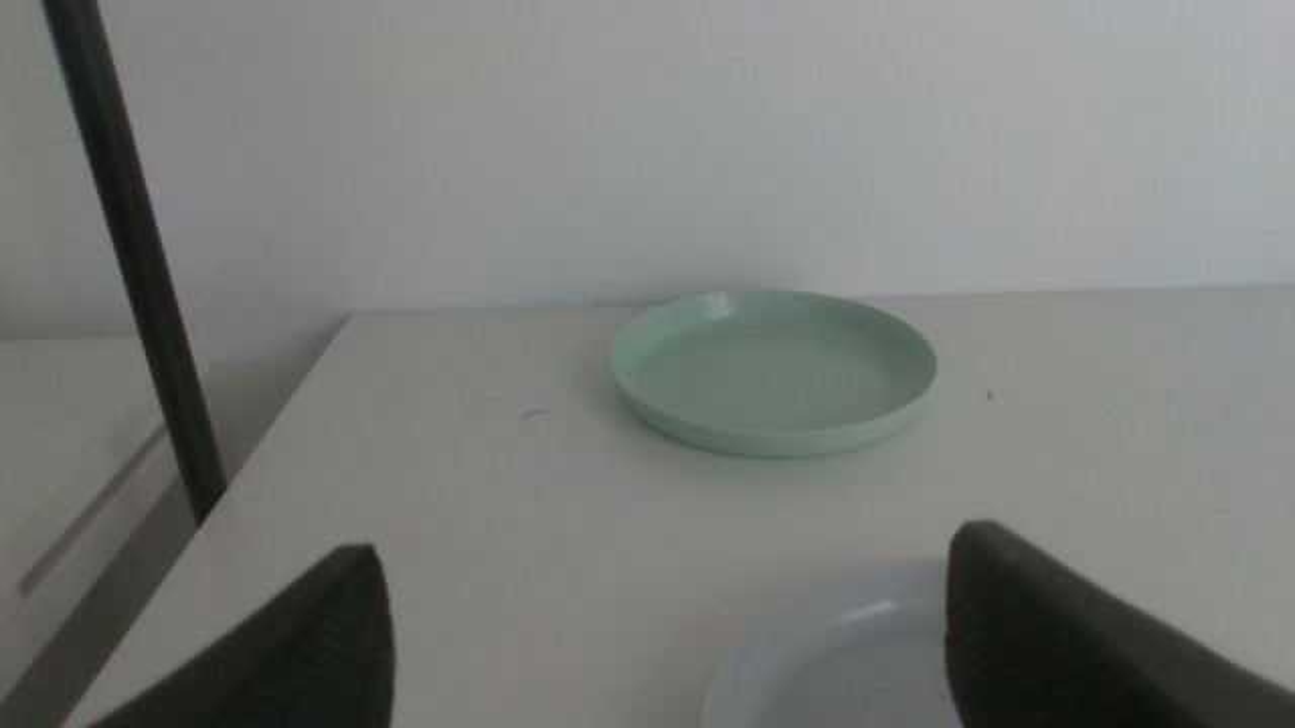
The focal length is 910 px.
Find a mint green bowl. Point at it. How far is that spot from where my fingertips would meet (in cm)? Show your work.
Where the fingertips would meet: pixel (686, 588), depth: about 11.9 cm
Mint green bowl: pixel (765, 373), depth: about 55.0 cm
Forward = object depth - fingertip depth = 55.0 - 11.9 = 43.1 cm
Right of the fingertips: about 6.1 cm
Down from the fingertips: about -2.6 cm
Straight-line distance = sqrt(forward^2 + right^2 + down^2) = sqrt(43.1^2 + 6.1^2 + (-2.6)^2) = 43.6 cm
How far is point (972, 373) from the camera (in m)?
0.551
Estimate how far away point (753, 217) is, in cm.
63.7
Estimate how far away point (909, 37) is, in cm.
58.2
